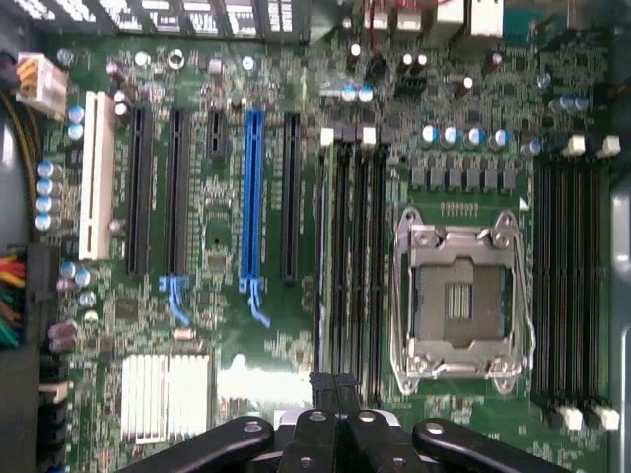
(1) Can you tell how far the ram at pixel <320, 296> is from the camera?
A: 21 centimeters
B: 9 centimeters
C: 14 centimeters
Solution: A
(2) How far would I have to move to get from the spot at <138, 156> to the ram at pixel <320, 296> in a straight line?
A: 7 centimeters
B: 12 centimeters
C: 22 centimeters
Solution: B
(3) how far away is the spot at <132, 224> from the camera in this shot
A: 20 centimeters
B: 9 centimeters
Solution: A
(4) I want to know how far the spot at <606, 112> is from the camera.
A: 23 centimeters
B: 13 centimeters
Solution: A
